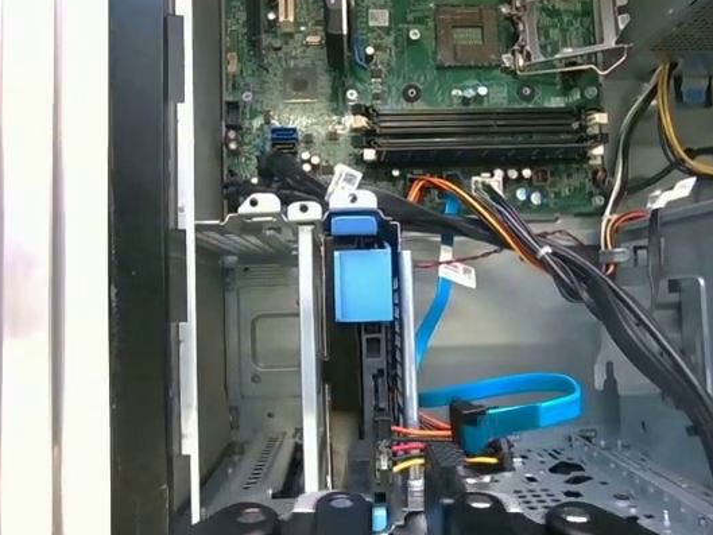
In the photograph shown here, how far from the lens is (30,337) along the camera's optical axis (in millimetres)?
348

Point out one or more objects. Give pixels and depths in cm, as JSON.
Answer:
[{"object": "disk", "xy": [367, 378], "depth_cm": 19.9}]

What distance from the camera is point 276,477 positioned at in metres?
0.249

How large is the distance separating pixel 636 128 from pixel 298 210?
268mm

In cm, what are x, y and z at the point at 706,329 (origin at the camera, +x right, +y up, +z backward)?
(16.8, -3.0, -25.1)

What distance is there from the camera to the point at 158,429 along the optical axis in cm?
17.5

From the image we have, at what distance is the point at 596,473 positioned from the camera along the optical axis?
286 mm

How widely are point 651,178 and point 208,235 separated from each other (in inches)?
11.42

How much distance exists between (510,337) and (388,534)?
19.1 centimetres

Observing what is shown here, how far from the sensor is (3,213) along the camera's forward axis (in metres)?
0.352

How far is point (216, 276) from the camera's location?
0.324 m

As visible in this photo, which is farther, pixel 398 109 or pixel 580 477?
pixel 398 109

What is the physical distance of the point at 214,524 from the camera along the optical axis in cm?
10.2

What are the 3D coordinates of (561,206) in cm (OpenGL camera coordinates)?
(13.3, 3.9, -34.2)

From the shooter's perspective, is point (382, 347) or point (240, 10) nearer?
point (382, 347)

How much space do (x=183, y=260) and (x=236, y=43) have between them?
0.698ft

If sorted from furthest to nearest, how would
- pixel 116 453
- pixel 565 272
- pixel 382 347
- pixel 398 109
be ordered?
pixel 398 109
pixel 565 272
pixel 382 347
pixel 116 453

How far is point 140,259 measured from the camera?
177 mm
